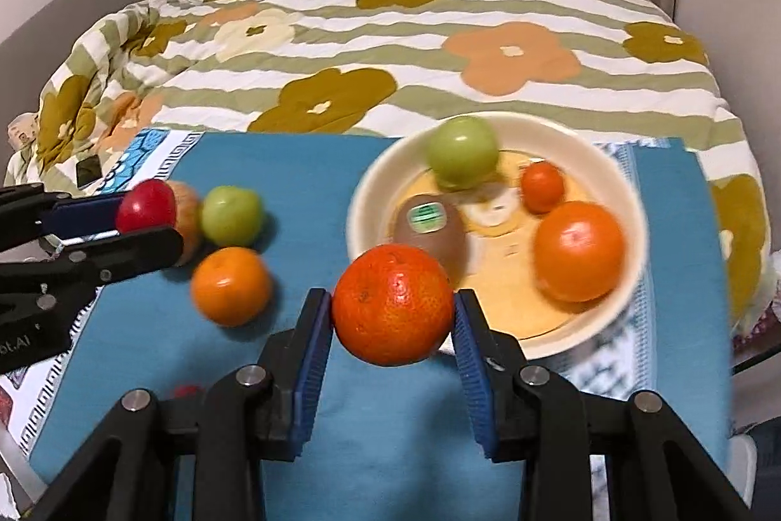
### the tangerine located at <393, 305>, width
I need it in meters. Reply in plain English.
My estimate is 0.035 m.

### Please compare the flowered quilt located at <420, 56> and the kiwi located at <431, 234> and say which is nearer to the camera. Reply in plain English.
It's the kiwi.

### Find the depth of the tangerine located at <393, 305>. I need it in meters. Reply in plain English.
I'd say 0.103 m.

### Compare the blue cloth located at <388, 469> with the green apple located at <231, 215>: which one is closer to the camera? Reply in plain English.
That would be the blue cloth.

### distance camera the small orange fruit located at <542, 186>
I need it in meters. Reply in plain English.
0.255 m, roughly.

